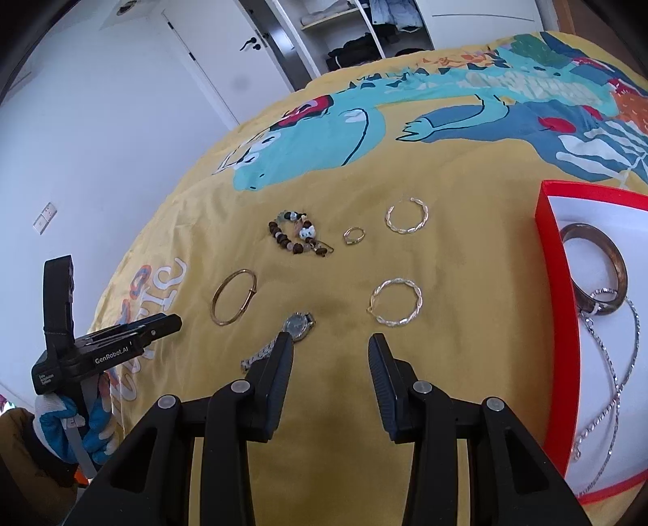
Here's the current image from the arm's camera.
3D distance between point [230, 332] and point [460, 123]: 379mm.
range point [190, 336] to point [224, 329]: 53mm.
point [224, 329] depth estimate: 228mm.
